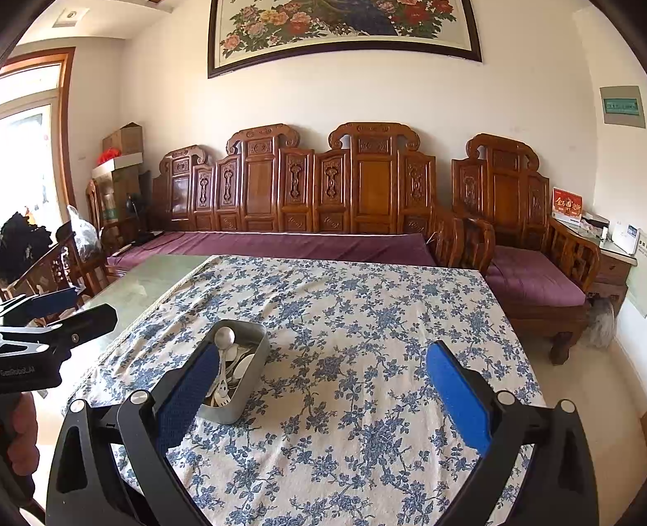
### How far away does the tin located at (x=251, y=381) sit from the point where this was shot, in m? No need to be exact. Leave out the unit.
0.39

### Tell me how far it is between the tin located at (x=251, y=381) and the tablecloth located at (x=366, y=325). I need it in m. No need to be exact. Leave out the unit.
0.28

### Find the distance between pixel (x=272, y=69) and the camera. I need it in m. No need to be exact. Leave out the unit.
1.28

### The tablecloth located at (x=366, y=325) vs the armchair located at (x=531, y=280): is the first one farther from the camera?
No

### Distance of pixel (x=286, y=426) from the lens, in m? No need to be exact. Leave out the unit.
0.33

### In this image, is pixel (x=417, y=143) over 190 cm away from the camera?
No

